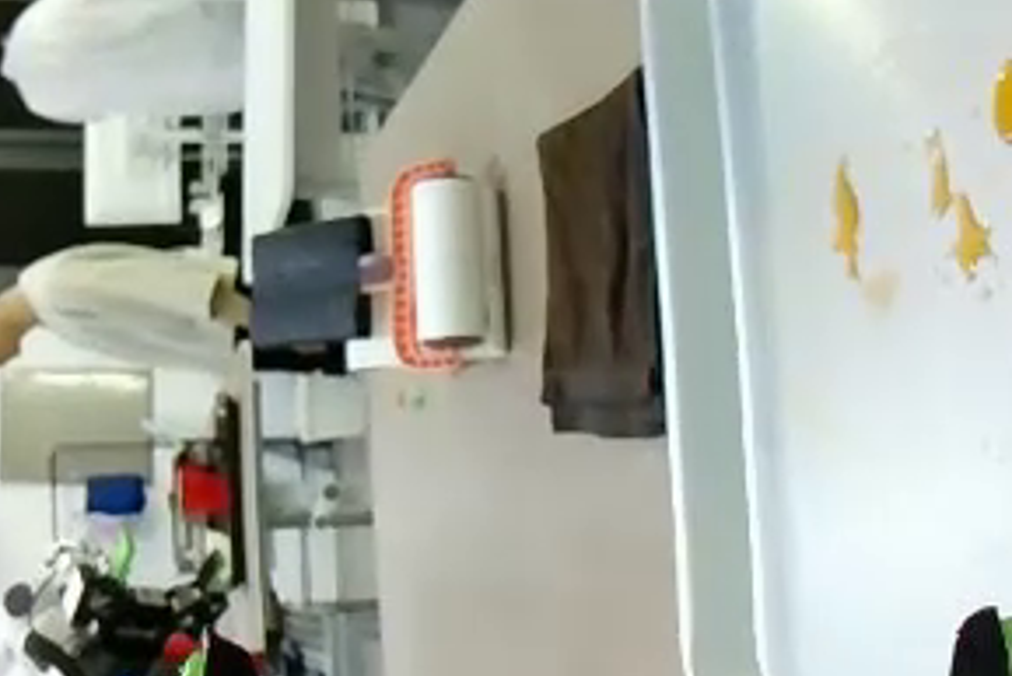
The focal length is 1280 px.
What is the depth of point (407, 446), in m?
1.090
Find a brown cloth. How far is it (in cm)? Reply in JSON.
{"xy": [600, 359], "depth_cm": 64.0}
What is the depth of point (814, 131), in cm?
45.8
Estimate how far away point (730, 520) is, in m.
0.492
